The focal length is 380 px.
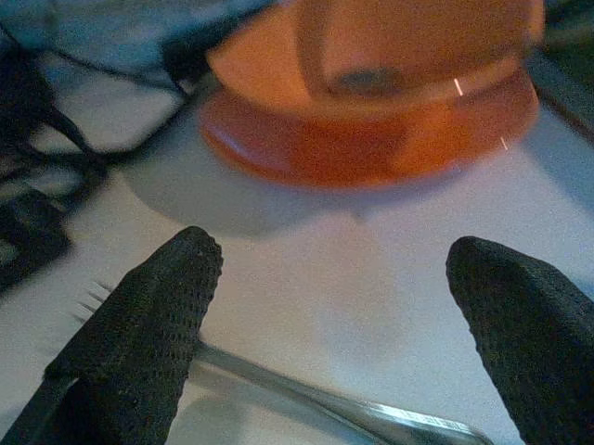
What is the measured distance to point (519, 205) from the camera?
197 mm

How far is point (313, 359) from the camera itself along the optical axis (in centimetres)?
16.4

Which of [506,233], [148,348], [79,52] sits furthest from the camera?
[79,52]

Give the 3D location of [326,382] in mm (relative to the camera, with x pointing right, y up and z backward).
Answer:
(11, -67, -157)

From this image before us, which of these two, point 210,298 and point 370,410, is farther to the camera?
point 370,410

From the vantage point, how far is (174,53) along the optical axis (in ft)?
1.189

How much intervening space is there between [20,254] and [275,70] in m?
0.204

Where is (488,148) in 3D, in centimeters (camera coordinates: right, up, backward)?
(10.5, 4.2, -20.9)

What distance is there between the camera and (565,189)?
0.648 ft

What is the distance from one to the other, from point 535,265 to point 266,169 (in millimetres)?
171

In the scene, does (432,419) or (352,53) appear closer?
(432,419)

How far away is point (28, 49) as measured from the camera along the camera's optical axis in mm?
387

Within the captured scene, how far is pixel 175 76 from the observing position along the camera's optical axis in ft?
1.209

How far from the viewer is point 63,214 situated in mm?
266

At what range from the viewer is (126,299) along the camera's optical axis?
68 mm

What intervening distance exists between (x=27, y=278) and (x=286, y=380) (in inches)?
7.31

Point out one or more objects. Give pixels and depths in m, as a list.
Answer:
- metal fork (306,398): 0.155 m

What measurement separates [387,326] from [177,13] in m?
0.387
